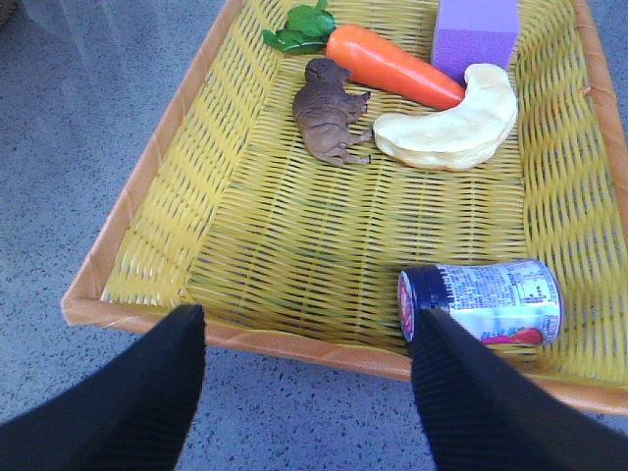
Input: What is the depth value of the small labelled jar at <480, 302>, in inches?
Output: Close to 10.1 in.
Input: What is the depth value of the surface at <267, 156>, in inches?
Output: Close to 14.6 in.
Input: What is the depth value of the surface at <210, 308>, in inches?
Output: Close to 11.6 in.
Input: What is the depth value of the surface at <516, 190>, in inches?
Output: Close to 14.0 in.
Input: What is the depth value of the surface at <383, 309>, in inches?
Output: Close to 11.8 in.
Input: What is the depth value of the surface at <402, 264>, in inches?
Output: Close to 12.5 in.
